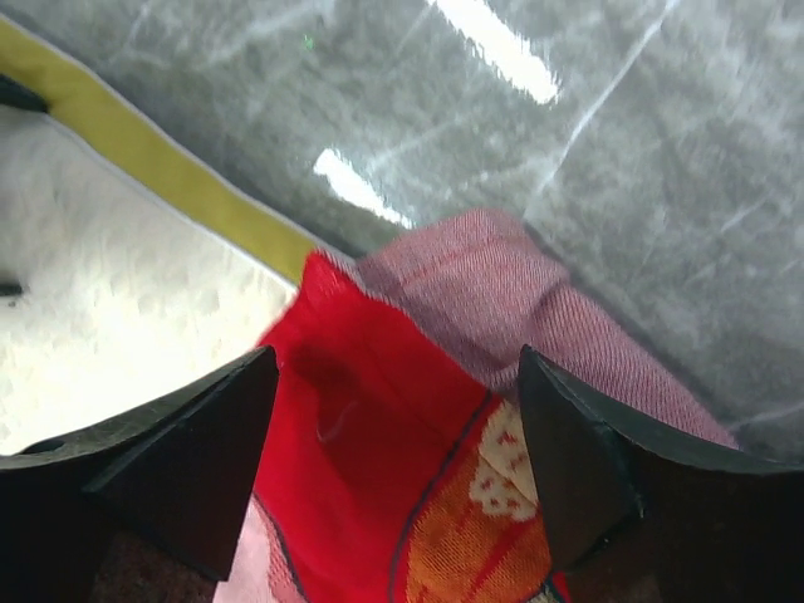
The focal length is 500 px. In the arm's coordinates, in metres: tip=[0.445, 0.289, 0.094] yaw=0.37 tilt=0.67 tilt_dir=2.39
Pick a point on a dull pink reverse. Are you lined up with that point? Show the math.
Dull pink reverse: pixel (503, 283)
Where the gripper would land if lowered vertically: (394, 360)
Offset right in the picture ~ 0.028 m
Offset up in the picture ~ 0.022 m
Picture right, in the arm's axes = (cos(yaw), sin(yaw)) = (cos(0.37), sin(0.37)) = (0.932, 0.362)
Picture up, in the arm's axes = (-sin(yaw), cos(yaw)) = (-0.362, 0.932)
Move = offset right * picture right + offset up * picture up = 0.028 * (0.932, 0.362) + 0.022 * (-0.362, 0.932) = (0.018, 0.031) m
Goal = tip + move = (0.445, 0.289) + (0.018, 0.031) = (0.463, 0.320) m
Length of the move = sqrt(0.018**2 + 0.031**2) = 0.036 m
Lined up (within 0.02 m)? 0.036 >= 0.02, so no
